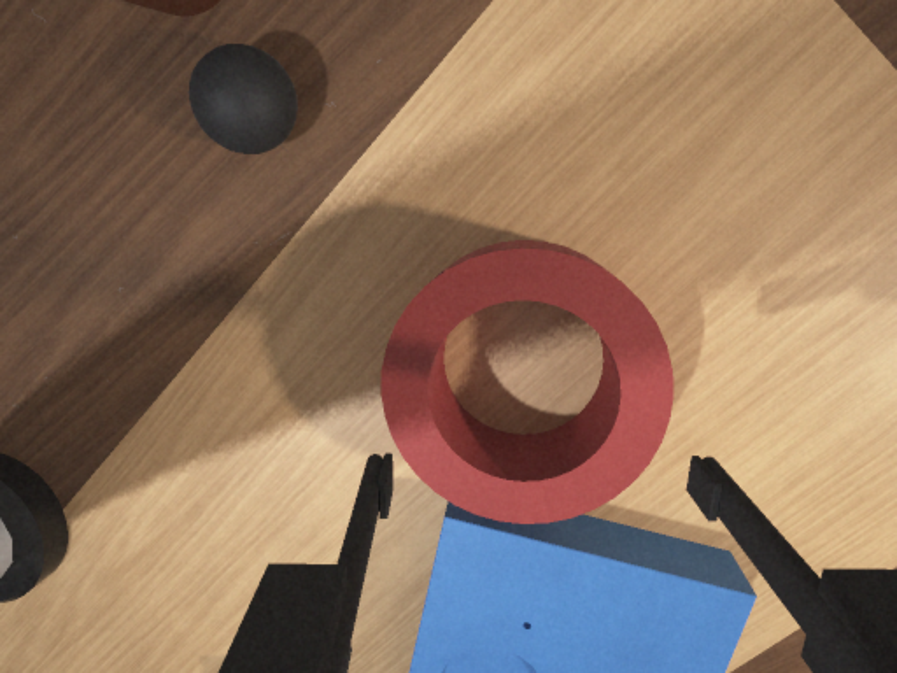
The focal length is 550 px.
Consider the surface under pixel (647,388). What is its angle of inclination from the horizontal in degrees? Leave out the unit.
0
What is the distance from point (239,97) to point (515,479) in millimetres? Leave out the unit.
188
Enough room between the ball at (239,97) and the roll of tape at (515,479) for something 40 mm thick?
yep
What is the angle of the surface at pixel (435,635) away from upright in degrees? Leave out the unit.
90
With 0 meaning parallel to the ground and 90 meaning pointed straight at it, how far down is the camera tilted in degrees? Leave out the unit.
74
